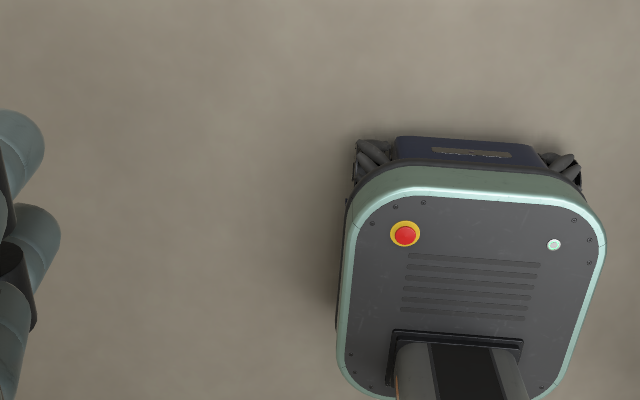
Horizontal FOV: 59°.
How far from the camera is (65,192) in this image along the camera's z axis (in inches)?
47.04

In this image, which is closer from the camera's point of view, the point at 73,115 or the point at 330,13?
the point at 330,13

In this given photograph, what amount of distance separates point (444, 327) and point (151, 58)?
2.367ft

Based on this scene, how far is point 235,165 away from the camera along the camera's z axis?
3.756ft

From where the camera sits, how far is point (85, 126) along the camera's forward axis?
3.684 feet

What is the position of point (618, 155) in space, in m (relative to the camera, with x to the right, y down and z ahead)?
(0.575, -0.086, 1.092)

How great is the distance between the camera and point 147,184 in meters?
1.176

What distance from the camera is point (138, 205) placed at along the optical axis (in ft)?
3.937

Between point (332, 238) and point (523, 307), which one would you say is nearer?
point (523, 307)

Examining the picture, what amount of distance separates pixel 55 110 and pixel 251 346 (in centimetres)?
68.3

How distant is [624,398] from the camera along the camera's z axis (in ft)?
4.521

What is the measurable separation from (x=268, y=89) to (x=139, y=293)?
0.582 m

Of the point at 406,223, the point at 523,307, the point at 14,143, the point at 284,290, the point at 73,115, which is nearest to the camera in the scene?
the point at 14,143

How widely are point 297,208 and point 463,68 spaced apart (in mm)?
429

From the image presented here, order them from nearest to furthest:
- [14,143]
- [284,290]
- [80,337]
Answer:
[14,143]
[284,290]
[80,337]

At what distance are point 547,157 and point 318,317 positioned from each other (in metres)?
0.612

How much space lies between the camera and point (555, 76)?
3.376 ft

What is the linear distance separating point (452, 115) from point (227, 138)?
43.7 centimetres

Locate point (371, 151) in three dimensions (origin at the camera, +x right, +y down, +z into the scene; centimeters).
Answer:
(9.3, -8.7, 102.0)

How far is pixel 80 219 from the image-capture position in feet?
4.015

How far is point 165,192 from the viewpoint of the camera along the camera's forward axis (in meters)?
1.182

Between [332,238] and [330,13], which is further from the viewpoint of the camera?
[332,238]

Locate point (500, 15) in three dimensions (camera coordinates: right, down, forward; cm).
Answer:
(31.3, -32.0, 98.5)
